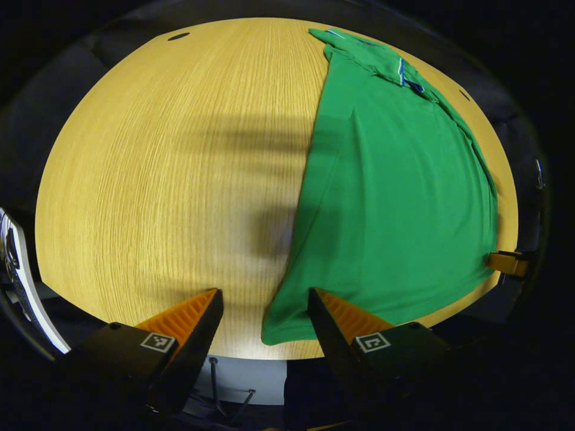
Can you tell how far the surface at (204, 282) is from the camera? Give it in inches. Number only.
5.9
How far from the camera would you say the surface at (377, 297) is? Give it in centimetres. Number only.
17.1
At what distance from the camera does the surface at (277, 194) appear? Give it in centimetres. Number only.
16.6
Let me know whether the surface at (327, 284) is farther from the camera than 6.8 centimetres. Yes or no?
Yes.
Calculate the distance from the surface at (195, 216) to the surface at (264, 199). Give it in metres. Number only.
0.063
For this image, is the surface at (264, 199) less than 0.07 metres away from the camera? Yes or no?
No.
